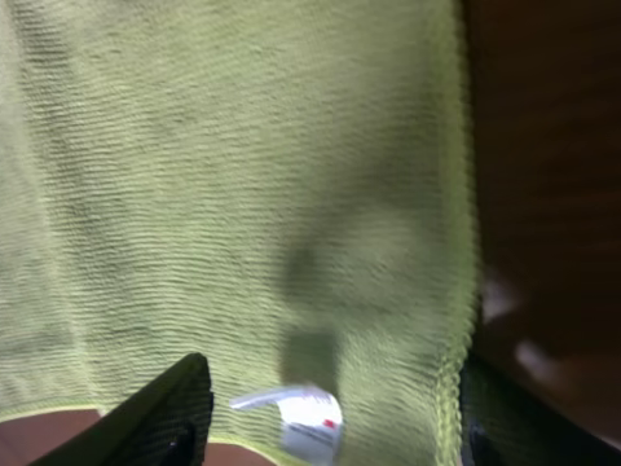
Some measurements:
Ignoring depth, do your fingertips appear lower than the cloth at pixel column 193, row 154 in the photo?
yes
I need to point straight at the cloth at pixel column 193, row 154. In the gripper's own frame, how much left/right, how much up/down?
left 0.038 m and up 0.042 m
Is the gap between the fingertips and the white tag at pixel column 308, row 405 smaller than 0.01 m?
no
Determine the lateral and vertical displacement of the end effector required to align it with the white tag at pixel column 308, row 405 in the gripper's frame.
left 0.006 m and down 0.022 m
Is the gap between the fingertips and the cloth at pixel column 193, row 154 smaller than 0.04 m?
no
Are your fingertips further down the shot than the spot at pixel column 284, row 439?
no
